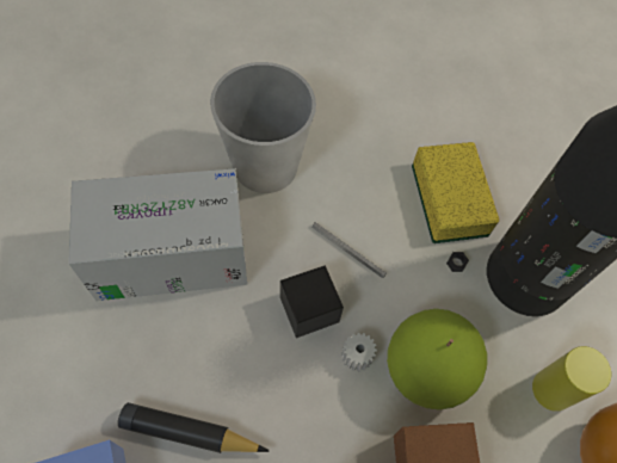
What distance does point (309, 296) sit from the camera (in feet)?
1.549

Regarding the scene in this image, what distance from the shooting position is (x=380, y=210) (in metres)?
0.554

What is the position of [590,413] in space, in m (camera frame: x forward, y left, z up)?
(0.476, -0.228, -0.147)

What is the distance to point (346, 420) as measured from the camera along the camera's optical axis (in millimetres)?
467

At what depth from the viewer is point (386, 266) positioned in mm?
529

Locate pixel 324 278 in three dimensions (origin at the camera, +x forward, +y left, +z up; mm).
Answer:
(479, -13, -37)

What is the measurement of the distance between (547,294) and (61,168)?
0.428 metres

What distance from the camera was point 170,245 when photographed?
1.470 feet

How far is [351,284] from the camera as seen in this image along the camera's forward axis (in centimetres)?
52.0

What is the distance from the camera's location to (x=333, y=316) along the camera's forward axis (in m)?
0.482

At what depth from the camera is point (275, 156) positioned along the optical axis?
0.491 metres

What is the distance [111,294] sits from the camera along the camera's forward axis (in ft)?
1.623

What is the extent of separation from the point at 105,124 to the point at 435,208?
1.023 ft

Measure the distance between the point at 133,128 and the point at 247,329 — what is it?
0.738 ft

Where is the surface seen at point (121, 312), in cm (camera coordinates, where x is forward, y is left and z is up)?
(50.0, 14.9, -6.5)

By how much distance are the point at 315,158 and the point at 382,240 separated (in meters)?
0.104
